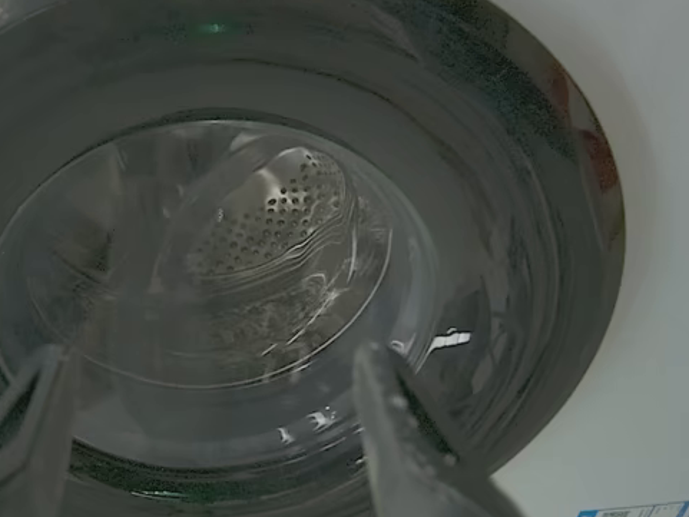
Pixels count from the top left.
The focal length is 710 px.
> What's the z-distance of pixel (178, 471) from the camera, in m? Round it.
Estimated at 0.57 meters.
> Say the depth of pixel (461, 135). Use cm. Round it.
It's about 42 centimeters away.
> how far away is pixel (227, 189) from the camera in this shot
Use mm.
485 millimeters.
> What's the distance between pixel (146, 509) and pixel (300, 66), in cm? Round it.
38 centimeters
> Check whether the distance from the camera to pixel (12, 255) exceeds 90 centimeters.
no
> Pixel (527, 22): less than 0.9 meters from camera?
yes
